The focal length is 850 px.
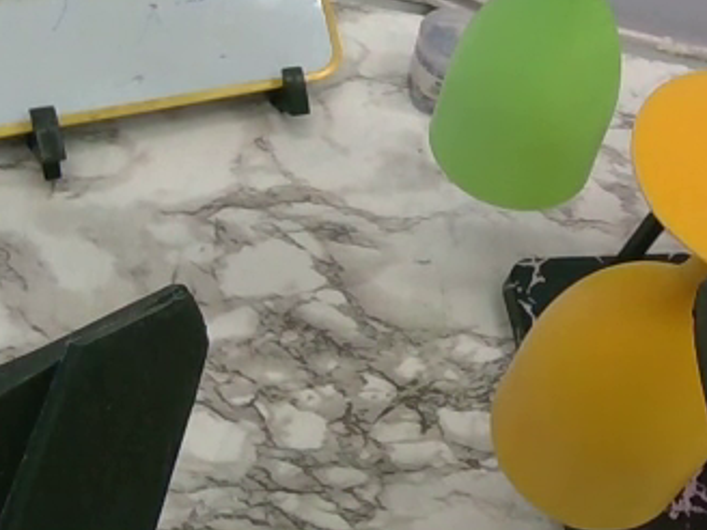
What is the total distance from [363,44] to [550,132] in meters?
0.298

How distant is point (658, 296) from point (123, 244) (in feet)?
1.072

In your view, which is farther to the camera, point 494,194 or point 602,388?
point 494,194

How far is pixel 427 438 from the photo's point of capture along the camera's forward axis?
1.506ft

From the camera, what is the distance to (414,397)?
0.471 m

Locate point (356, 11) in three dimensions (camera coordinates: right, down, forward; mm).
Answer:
(3, -192, 637)

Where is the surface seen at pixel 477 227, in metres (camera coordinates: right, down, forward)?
(0.080, -0.024, 0.542)

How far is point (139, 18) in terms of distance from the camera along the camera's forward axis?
0.517 metres

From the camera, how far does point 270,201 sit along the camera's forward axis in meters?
0.528

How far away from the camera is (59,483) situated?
107mm

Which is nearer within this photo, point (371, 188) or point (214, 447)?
point (214, 447)

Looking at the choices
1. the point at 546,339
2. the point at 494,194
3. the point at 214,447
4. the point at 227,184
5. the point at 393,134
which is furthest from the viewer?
the point at 393,134

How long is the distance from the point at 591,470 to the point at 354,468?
17.7 centimetres

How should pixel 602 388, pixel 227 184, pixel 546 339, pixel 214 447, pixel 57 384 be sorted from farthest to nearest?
pixel 227 184 > pixel 214 447 > pixel 546 339 > pixel 602 388 > pixel 57 384

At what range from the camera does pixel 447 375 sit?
0.481 meters

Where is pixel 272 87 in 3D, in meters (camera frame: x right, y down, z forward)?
(-0.050, -0.113, 0.545)

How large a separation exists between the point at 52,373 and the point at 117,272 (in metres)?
0.388

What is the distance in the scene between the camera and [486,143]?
14.38 inches

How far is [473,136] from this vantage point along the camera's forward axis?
368mm

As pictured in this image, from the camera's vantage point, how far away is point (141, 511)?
0.427 ft

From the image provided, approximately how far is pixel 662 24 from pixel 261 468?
1.658 feet

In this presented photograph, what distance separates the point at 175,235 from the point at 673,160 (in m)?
0.349
